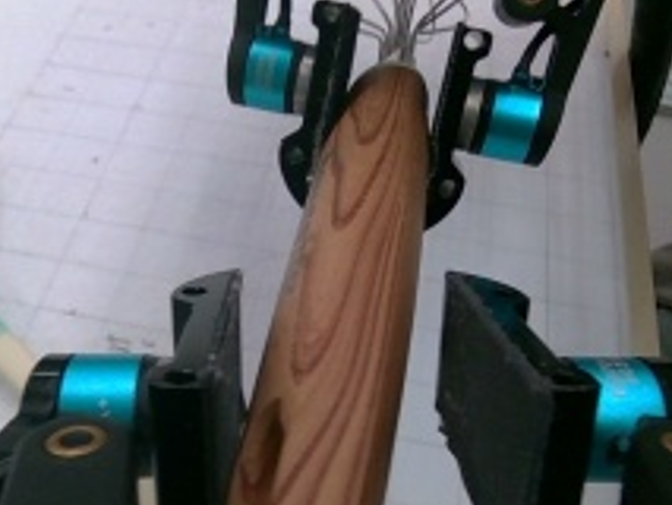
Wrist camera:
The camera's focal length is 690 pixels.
Prompt: The point at (153, 168) or the point at (313, 235): which one is nearer the camera?
Response: point at (313, 235)

Prompt: Between the point at (67, 172) and the point at (395, 301), what's the distance (cm)? No need to be exact. Digits only.
Response: 21

Prompt: Which is nearer to the camera, would you say: the point at (604, 503) or the point at (67, 172)?
Response: point at (604, 503)

Prompt: how far away is the point at (395, 301) from the camera in this shot
I need it in cm. No need to be exact. Digits only.
Response: 9

Prompt: Work out how far the point at (288, 383) is from the camera's viewpoint. I need it in cm. No need to be exact. Digits only.
Response: 8

